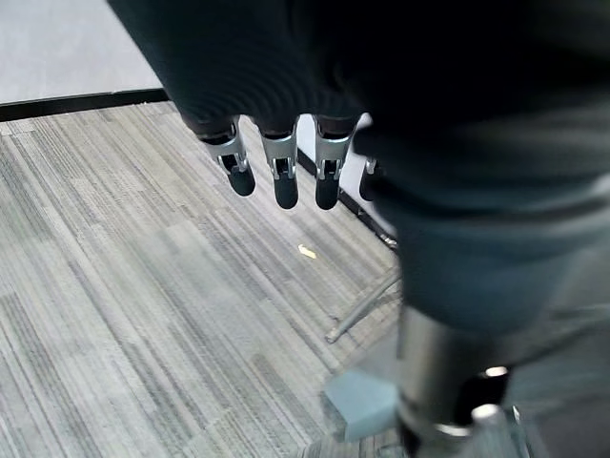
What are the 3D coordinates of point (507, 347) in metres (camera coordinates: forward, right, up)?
(0.119, 0.078, -0.040)

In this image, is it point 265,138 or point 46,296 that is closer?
point 265,138

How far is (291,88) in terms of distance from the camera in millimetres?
66

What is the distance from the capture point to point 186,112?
79 millimetres

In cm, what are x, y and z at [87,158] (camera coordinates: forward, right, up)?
(70.4, -52.8, 20.4)

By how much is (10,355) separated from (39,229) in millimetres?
241

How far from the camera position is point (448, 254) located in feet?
0.253

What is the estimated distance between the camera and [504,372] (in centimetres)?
13.3

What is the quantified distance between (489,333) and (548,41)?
83 millimetres

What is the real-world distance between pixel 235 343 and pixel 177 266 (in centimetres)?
20.1

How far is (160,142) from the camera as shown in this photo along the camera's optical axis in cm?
81.9

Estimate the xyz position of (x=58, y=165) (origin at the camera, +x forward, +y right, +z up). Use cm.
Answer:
(66.6, -56.5, 17.9)

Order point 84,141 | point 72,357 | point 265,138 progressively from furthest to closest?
1. point 84,141
2. point 72,357
3. point 265,138

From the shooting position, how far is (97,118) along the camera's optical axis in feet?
2.607

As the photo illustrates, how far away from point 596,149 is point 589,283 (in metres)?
0.139

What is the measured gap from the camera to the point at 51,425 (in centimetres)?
41.1

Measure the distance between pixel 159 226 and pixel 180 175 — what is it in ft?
0.593

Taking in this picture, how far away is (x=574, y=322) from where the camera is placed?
0.582ft

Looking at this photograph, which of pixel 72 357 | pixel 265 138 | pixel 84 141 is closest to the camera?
pixel 265 138

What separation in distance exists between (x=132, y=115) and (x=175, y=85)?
96.8 cm

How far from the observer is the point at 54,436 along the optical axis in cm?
40.4

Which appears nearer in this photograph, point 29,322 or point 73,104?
point 29,322
